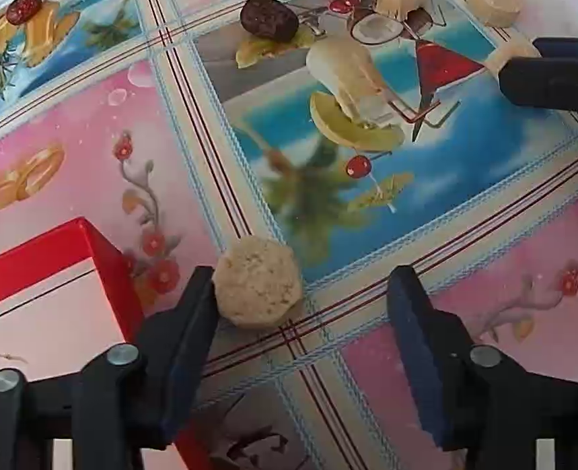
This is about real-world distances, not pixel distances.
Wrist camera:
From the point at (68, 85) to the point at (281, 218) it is 5 in.
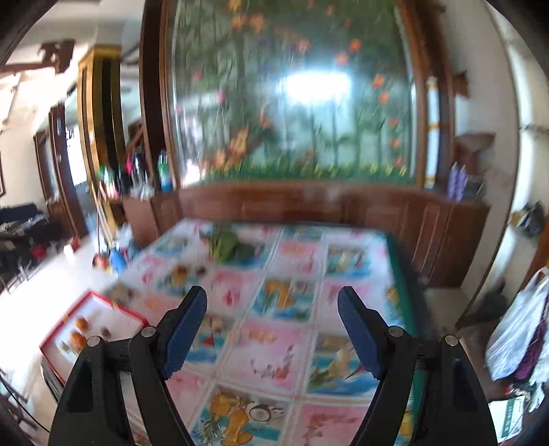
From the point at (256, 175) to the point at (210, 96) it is 27 in.
